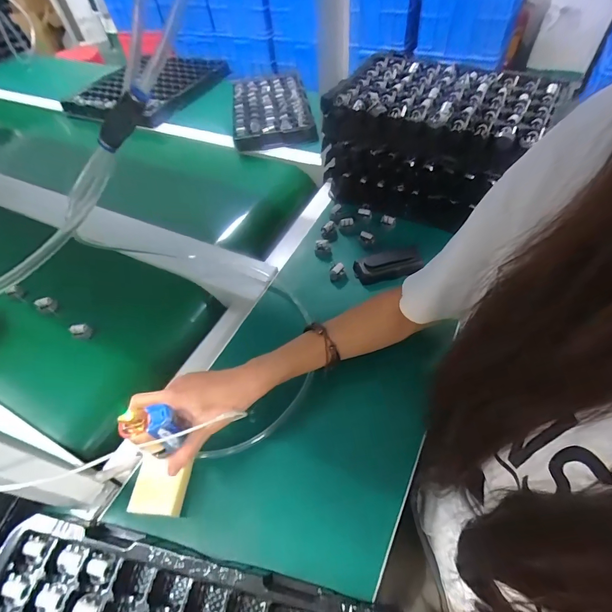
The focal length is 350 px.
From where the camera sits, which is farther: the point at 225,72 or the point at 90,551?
the point at 225,72

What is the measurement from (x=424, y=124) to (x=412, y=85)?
0.14m

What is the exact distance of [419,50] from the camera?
2.21 meters

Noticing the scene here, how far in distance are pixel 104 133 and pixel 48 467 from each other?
300mm

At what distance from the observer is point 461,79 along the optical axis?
0.59m

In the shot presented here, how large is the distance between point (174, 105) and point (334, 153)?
28.14 inches

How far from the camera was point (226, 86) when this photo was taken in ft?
3.91

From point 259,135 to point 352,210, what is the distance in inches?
13.75

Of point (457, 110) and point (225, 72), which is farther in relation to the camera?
point (225, 72)

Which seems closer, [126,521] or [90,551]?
[90,551]

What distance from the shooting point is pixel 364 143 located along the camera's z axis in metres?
0.61

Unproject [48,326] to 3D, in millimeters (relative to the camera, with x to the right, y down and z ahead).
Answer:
(-439, 35, 604)

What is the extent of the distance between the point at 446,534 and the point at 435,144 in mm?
520

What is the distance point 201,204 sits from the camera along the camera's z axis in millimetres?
960

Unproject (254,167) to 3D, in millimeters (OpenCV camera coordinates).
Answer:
(-129, -346, 880)

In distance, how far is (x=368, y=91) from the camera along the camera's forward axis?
0.60 m

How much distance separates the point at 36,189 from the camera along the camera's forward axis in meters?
0.85

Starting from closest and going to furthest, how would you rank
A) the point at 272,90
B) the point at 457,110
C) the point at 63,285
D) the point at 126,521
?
the point at 126,521 → the point at 457,110 → the point at 63,285 → the point at 272,90

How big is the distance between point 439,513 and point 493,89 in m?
0.62

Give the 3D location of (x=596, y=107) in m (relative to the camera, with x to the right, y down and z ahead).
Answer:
(0.181, -0.124, 0.221)

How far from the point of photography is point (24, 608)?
0.34m

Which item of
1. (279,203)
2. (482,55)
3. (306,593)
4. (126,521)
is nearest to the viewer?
(306,593)

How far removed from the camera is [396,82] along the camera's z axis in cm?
61.4
